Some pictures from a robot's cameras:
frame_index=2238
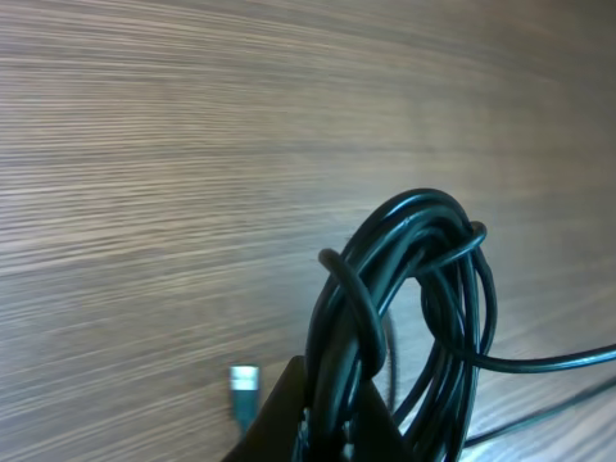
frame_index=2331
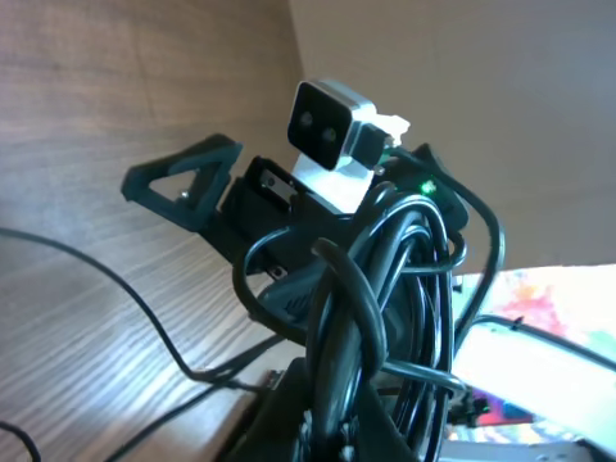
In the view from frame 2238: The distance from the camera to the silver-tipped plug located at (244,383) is 24.1 centimetres.
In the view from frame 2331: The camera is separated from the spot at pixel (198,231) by 27.5 centimetres.
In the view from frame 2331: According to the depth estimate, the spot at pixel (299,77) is 79.7 centimetres from the camera.
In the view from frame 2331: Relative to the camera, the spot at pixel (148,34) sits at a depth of 42.3 centimetres.
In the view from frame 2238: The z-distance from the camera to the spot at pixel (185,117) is 25.6 centimetres.
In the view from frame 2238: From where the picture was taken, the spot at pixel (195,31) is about 27.1 centimetres away.
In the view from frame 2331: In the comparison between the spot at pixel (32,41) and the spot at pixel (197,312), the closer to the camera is the spot at pixel (32,41).
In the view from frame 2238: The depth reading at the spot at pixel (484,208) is 37.2 centimetres.
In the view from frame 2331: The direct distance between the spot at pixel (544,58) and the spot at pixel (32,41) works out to 73.3 centimetres.
